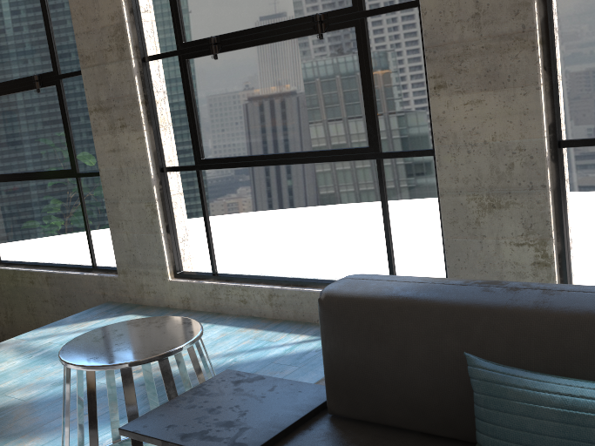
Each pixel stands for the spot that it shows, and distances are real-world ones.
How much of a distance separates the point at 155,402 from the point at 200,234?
5.68 ft

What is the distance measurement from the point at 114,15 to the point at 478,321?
328cm

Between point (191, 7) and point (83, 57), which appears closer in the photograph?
point (191, 7)

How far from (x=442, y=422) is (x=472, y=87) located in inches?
69.5

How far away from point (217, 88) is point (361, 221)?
3.49 ft

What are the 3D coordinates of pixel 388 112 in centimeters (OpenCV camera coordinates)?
(40, -49, 345)

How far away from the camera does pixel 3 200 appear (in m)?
5.48

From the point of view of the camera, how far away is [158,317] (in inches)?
102

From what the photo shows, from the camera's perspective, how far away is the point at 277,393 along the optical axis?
203 cm

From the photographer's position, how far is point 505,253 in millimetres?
3189

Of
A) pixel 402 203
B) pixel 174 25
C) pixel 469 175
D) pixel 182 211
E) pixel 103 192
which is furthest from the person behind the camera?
pixel 103 192

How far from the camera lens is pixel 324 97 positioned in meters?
3.63

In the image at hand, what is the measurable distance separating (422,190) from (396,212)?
0.17m

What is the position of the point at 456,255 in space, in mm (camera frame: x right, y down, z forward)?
(676, 139, 3324)

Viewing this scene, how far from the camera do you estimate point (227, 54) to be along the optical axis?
155 inches

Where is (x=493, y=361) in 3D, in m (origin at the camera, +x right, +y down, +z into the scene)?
(0.40, 0.28, 1.59)

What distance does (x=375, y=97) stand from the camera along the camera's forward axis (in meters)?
3.47

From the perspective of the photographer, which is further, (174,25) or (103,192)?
(103,192)

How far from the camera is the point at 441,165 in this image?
3275mm

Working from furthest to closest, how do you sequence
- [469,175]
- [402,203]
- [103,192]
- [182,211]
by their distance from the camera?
[103,192] → [182,211] → [402,203] → [469,175]

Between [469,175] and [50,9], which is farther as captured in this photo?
[50,9]

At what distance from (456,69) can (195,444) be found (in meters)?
1.97

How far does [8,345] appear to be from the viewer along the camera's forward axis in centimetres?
418
